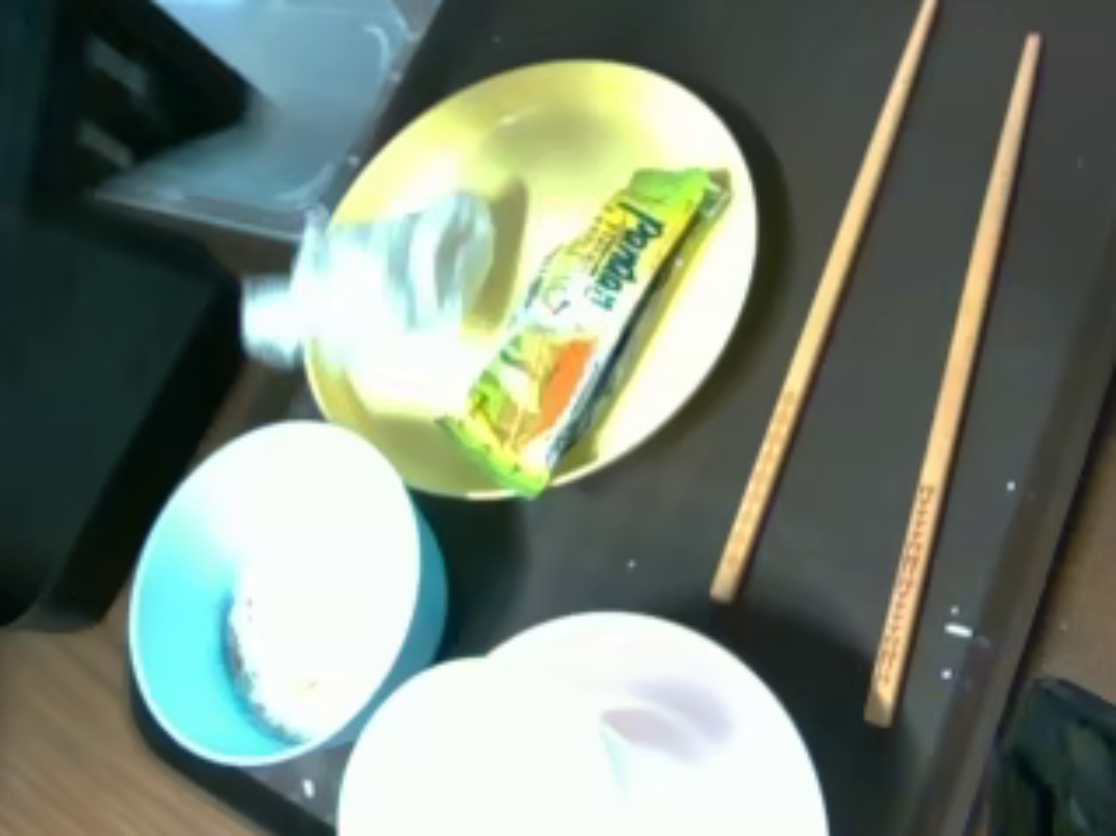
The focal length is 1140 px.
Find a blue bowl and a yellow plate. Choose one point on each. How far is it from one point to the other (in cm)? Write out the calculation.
Blue bowl: at (295, 498), depth ≈ 42.9 cm
Yellow plate: at (544, 134), depth ≈ 46.3 cm
Offset in the image plane ≈ 17.4 cm
Depth offset = 46.3 - 42.9 = 3.4 cm
Straight-line distance = √(offset in the image plane² + depth offset²) = √(17.4² + 3.4²) = 17.7 cm
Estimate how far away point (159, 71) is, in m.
0.30
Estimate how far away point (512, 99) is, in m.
0.47
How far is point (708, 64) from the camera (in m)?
0.45
